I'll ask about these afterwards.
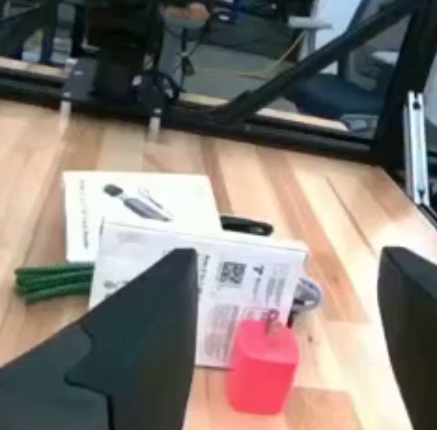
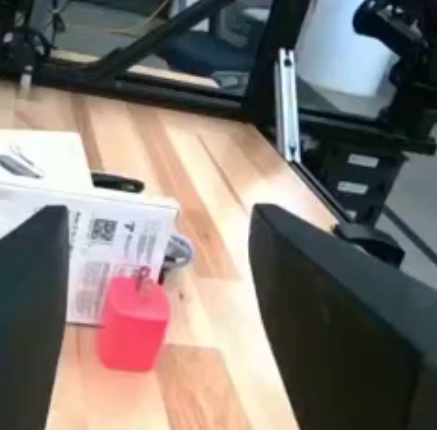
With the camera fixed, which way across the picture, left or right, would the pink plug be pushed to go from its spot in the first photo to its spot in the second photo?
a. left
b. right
a
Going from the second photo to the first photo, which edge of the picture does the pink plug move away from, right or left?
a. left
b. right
a
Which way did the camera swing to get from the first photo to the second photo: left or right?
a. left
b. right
b
